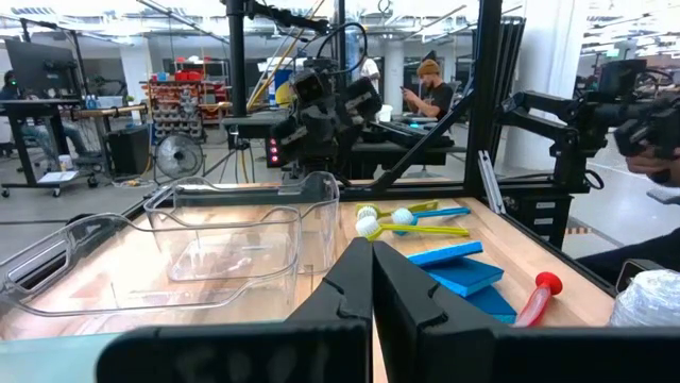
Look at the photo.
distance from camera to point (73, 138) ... 13 ft
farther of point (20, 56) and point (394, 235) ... Point (20, 56)
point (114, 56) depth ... 14 ft
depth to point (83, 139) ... 13 ft
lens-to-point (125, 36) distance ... 14 ft
